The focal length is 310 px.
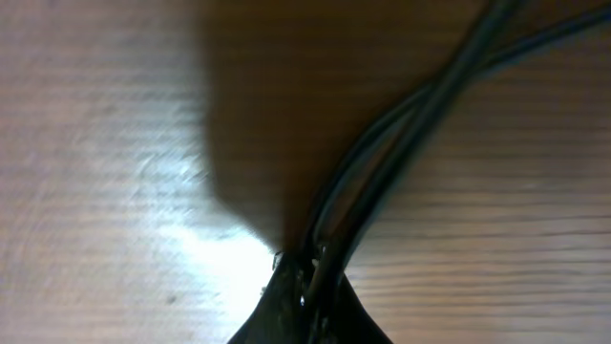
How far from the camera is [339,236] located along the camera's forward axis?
0.296 feet

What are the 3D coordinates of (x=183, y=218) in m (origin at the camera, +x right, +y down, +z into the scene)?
(-0.033, 0.013, 0.086)

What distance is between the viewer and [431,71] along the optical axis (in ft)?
0.23

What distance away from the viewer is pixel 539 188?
8.6cm

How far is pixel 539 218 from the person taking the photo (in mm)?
91

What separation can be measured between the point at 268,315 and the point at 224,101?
0.05 metres

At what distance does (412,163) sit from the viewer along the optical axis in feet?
0.27

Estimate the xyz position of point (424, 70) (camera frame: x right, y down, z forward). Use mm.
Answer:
(28, -23, 70)

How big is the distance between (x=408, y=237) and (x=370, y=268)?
0.61 inches

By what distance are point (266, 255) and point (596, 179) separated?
0.10m

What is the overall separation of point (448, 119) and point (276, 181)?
1.80 inches

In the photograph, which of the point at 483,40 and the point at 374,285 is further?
the point at 374,285

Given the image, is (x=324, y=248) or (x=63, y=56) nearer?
(x=63, y=56)

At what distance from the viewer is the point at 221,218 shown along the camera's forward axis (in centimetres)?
8.7

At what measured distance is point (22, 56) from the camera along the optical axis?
0.07m

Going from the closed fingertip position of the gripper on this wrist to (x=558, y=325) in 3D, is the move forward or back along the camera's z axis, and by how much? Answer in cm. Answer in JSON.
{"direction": "forward", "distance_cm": 1.9}

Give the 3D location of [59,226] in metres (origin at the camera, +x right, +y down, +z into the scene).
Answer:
(-0.068, 0.016, 0.086)

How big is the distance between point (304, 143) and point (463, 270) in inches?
2.69

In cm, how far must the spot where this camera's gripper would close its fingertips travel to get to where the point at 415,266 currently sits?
3.6

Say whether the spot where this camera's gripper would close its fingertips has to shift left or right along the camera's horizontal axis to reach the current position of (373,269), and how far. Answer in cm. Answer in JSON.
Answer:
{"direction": "right", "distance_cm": 2.3}

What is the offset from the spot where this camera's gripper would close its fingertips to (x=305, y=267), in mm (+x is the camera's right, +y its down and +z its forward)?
(1, -9, -12)

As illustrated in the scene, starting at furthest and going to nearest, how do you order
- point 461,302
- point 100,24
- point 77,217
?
point 461,302, point 77,217, point 100,24

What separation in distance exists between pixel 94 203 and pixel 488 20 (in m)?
0.11

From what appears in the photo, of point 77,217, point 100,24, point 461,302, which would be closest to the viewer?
point 100,24

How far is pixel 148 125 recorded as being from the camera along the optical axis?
74mm

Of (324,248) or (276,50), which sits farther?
(324,248)

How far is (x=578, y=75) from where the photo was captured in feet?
0.24
